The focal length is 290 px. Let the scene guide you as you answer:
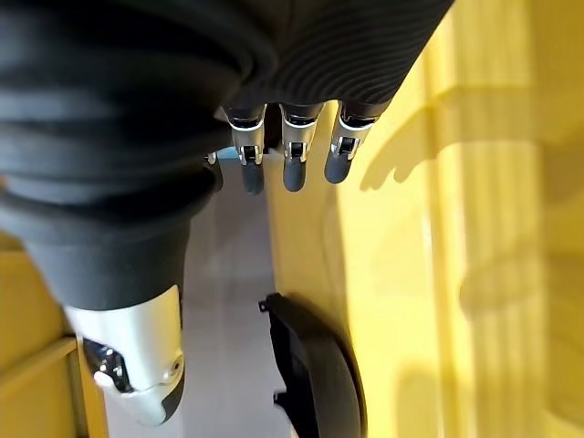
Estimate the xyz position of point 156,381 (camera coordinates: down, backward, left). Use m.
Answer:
(0.044, -0.085, 0.036)

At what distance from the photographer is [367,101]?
96mm

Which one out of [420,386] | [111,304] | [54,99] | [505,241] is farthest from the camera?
[420,386]

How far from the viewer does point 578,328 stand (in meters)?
0.110

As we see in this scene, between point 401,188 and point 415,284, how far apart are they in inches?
2.24

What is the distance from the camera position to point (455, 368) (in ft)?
0.476

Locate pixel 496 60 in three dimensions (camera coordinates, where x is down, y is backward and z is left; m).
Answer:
(-0.073, -0.122, -0.093)

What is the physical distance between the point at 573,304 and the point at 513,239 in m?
0.032

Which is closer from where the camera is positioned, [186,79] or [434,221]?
[186,79]

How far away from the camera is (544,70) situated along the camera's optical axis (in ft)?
0.367

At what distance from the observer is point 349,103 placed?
10.2 centimetres

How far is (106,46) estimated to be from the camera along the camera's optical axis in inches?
1.54

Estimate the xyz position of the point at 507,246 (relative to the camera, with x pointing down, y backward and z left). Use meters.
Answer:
(0.006, -0.126, -0.100)

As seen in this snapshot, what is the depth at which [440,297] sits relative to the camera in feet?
0.492

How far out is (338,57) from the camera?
0.235 feet

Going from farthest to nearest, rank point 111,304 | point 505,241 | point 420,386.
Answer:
point 420,386 → point 505,241 → point 111,304

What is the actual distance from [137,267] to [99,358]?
3.4 centimetres

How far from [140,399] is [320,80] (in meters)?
0.105

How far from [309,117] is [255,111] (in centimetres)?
2.5

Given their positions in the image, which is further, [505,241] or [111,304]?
[505,241]

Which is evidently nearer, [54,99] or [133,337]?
[54,99]

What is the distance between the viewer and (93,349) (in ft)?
0.246

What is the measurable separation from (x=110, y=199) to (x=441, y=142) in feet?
0.468
